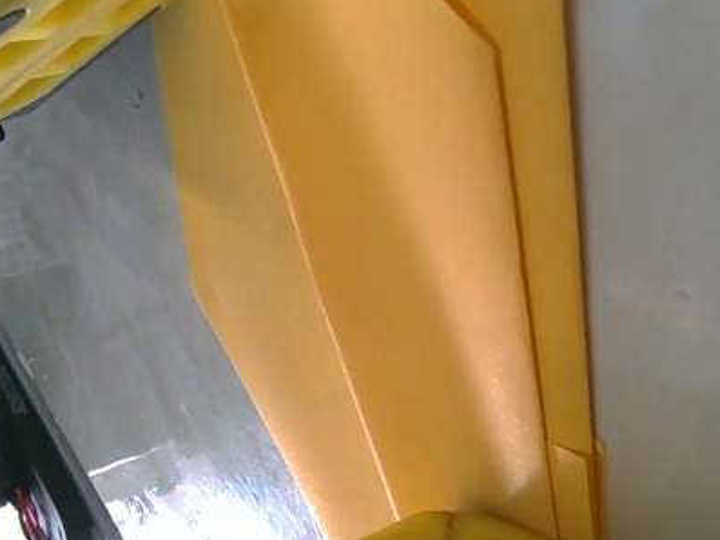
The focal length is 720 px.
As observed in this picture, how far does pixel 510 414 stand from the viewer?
0.257 ft

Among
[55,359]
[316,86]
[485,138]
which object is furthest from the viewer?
[55,359]

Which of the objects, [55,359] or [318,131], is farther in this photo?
[55,359]

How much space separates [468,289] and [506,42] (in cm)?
2.7

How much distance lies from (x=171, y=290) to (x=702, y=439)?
5.00 inches

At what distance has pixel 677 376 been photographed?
2.42 inches

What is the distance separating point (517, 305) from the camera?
73mm

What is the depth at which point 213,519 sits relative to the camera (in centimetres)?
18.1

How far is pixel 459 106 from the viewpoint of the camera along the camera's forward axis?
2.88 inches

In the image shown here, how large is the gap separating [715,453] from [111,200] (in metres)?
0.159

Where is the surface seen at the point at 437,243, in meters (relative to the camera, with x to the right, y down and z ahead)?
(0.009, -0.003, 0.081)

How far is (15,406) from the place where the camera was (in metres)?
0.380

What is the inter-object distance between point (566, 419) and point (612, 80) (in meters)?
0.034

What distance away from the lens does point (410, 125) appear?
8.0cm

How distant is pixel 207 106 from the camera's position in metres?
0.122

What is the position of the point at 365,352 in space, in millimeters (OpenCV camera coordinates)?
(1, 11, 100)

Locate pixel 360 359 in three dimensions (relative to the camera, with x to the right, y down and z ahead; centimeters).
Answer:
(0.0, 1.3, 10.2)

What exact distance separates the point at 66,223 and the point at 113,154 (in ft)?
0.201

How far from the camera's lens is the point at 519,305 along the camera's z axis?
0.073 metres

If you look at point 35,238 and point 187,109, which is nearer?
point 187,109

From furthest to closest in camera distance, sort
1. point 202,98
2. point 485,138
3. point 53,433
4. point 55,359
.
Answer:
1. point 53,433
2. point 55,359
3. point 202,98
4. point 485,138

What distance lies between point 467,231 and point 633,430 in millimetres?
27

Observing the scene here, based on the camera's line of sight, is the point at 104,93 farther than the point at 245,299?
Yes
